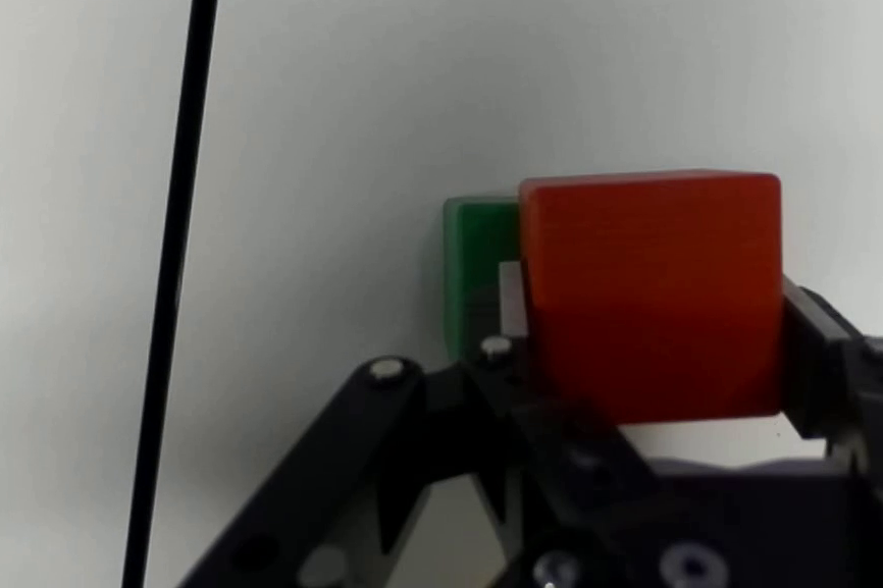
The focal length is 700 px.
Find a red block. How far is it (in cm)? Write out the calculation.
Location: (655, 282)
Endpoints: (528, 304), (782, 291)
Size in the image = √((782 − 528)² + (304 − 291)²) = 254 px
Actual size ≈ 5.3 cm
Depth = focal length × actual size / size in the image = 700 × 5.3 / 254 = 14.6 cm
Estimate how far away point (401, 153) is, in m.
0.23
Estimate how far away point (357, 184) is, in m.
0.23
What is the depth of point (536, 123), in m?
0.24
